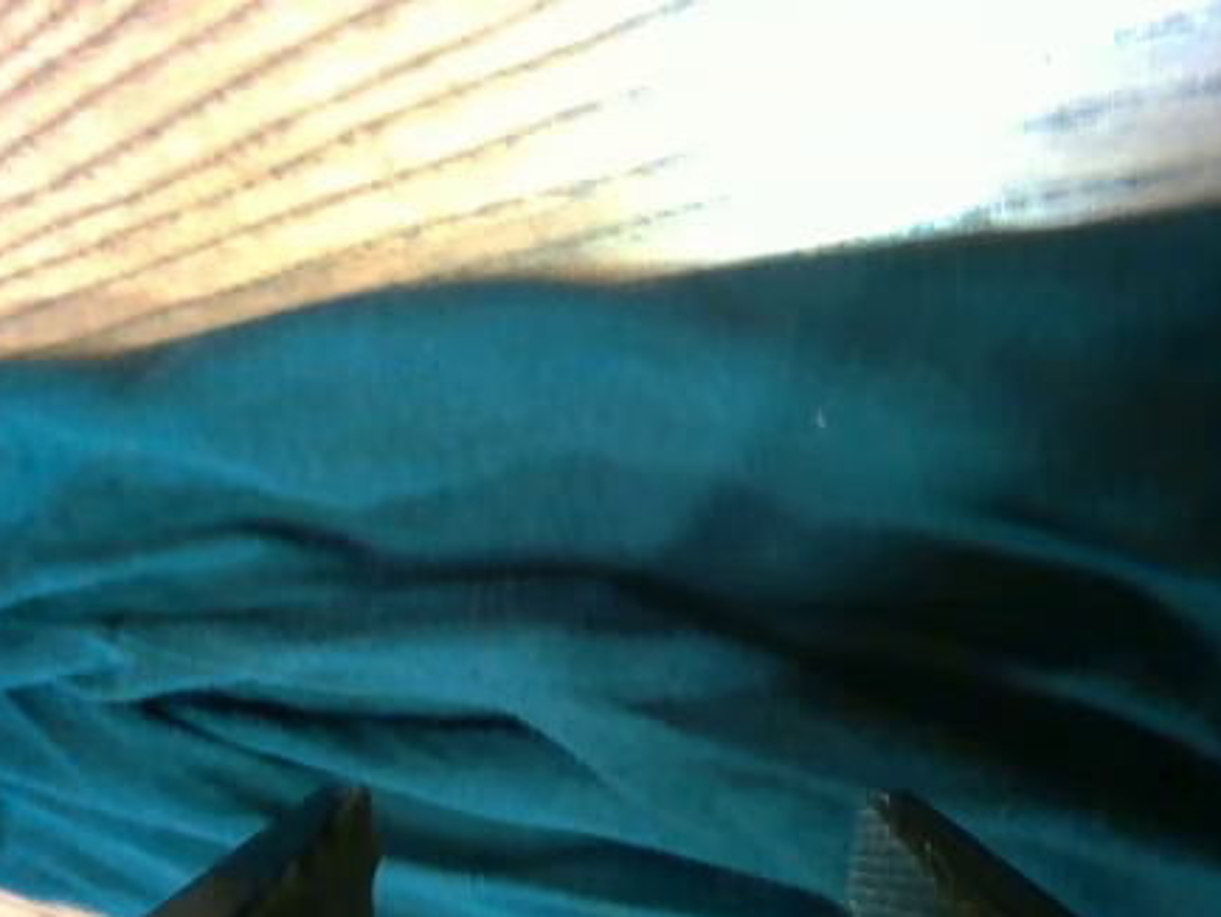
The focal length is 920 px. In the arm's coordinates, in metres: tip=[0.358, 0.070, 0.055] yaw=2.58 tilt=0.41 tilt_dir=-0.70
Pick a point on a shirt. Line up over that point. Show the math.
Shirt: at (704, 563)
Spot straight below the gripper: (765, 592)
Offset right in the image: about -0.010 m
Offset up in the image: about 0.003 m
Image right, in the arm's axes = (cos(yaw), sin(yaw)) = (cos(2.58), sin(2.58)) = (-0.846, 0.533)
Image up, in the arm's axes = (-sin(yaw), cos(yaw)) = (-0.533, -0.846)
Move = offset right * image right + offset up * image up = -0.010 * (-0.846, 0.533) + 0.003 * (-0.533, -0.846) = (0.007, -0.008) m
Target = tip + move = (0.358, 0.070) + (0.007, -0.008) = (0.365, 0.062) m
Length of the move = sqrt(0.007^2 + (-0.008)^2) = 0.011 m
Lined up already (within 0.02 m)? 0.011 < 0.02, so yes
